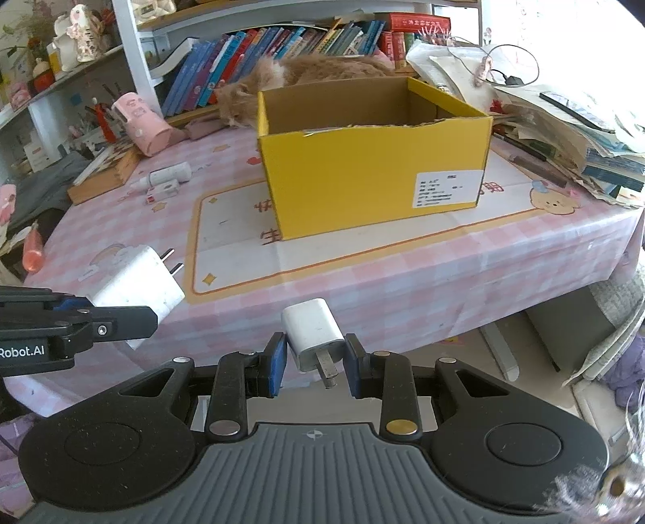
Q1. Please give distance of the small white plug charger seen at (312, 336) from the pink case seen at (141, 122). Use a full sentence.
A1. The pink case seen at (141, 122) lies at a distance from the small white plug charger seen at (312, 336) of about 0.649 meters.

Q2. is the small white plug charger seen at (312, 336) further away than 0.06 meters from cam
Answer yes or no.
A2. yes

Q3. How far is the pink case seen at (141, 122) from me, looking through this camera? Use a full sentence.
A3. The pink case seen at (141, 122) lies at roughly 0.528 meters from the camera.

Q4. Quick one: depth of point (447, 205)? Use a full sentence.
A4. The photo places point (447, 205) at a depth of 0.315 meters.

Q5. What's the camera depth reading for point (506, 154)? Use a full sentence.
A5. The camera depth at point (506, 154) is 0.422 meters.

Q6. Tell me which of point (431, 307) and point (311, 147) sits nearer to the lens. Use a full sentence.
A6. Between point (431, 307) and point (311, 147), the lens is nearest to point (311, 147).

